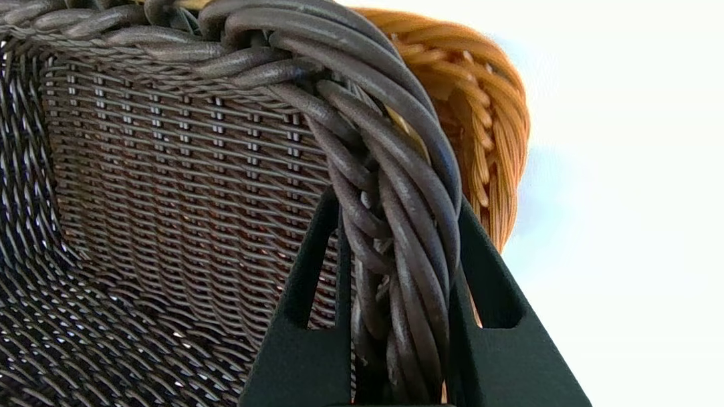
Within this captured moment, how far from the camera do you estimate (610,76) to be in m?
0.23

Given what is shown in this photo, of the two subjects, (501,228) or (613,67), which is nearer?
(501,228)

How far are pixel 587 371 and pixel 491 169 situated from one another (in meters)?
0.23

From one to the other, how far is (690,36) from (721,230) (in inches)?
4.03

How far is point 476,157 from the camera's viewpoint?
13.9 centimetres

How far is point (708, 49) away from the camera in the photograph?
0.21 metres

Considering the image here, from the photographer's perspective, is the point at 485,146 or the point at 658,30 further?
the point at 658,30

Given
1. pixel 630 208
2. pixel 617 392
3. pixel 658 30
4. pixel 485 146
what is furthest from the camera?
pixel 617 392

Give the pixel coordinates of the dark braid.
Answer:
(399, 188)

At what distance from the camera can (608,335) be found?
282 mm

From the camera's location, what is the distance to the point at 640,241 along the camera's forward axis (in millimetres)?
253

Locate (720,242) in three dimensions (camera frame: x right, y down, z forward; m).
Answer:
(0.191, 0.021, 0.235)

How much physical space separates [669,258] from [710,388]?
90 millimetres

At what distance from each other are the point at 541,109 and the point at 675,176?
0.08 metres

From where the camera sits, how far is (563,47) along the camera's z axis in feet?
0.77

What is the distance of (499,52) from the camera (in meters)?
0.13

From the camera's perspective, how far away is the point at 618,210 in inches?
9.92

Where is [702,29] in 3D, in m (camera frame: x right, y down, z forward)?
(0.158, -0.081, 0.208)
